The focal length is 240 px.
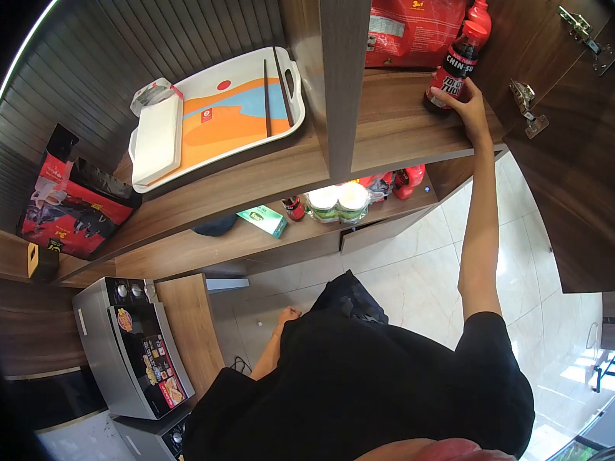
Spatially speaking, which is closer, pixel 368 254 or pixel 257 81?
pixel 257 81

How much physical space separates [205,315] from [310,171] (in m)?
0.67

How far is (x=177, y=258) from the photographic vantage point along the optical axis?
0.79 metres

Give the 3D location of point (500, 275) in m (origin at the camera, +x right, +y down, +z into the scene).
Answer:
(1.450, 0.355, 1.315)

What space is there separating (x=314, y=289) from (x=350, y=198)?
1.12 metres

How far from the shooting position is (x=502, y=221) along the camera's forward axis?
1.37 metres

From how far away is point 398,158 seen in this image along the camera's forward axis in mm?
344

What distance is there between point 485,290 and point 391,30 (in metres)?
0.47

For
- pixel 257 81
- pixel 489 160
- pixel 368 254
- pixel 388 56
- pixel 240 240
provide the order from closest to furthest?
1. pixel 489 160
2. pixel 388 56
3. pixel 257 81
4. pixel 240 240
5. pixel 368 254

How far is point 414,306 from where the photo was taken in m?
1.39

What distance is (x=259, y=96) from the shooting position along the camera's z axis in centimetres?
39.2

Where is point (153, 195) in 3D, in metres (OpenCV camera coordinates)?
(-0.296, -0.065, 0.377)

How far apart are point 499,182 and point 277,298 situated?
200.6cm

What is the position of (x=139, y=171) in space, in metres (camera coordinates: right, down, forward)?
(-0.328, -0.110, 0.360)

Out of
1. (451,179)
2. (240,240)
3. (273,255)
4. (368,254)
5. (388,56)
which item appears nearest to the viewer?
(388,56)

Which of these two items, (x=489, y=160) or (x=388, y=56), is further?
(x=388, y=56)

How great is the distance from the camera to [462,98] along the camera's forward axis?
295 mm

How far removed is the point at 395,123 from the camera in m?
0.36

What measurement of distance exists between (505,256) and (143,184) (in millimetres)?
2076

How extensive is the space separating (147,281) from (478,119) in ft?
3.56

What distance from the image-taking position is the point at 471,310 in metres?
0.27

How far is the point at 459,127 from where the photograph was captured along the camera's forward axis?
13.53 inches
